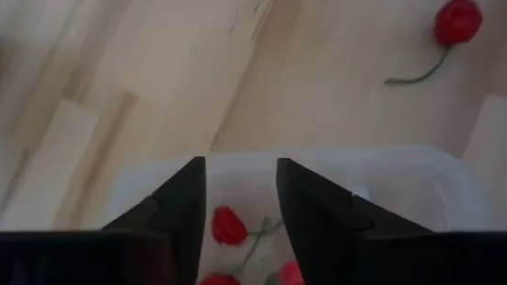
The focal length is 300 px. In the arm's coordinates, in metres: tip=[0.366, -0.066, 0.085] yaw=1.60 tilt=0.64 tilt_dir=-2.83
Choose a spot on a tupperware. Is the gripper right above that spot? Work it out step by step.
Tupperware: at (397, 179)
Spot straight below the gripper: (258, 186)
Error right in the image ≈ 0.082 m
Error up in the image ≈ 0.003 m
Image right, in the arm's axes = (cos(yaw), sin(yaw)) = (cos(1.60), sin(1.60)) = (-0.029, 1.000)
Image up, in the arm's axes = (-sin(yaw), cos(yaw)) = (-1.000, -0.029)
Move = error right × image right + error up × image up = 0.082 × (-0.029, 1.000) + 0.003 × (-1.000, -0.029) = (-0.005, 0.082) m
New position = tip + move = (0.366, -0.066) + (-0.005, 0.082) = (0.361, 0.016) m
Distance to move = √((-0.005)² + 0.082²) = 0.082 m
Lined up (within 0.02 m)? 0.082 ≥ 0.02, so no
